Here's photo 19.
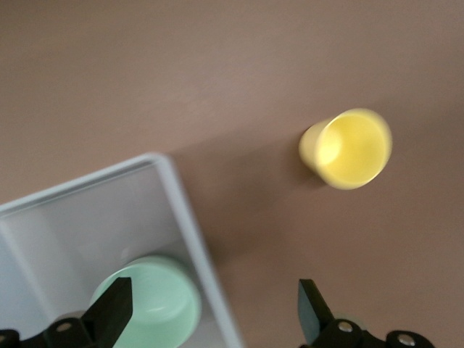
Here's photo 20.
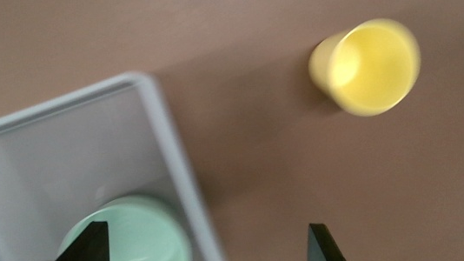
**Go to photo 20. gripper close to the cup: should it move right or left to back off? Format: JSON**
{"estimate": "left"}

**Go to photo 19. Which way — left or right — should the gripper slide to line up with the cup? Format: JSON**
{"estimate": "right"}

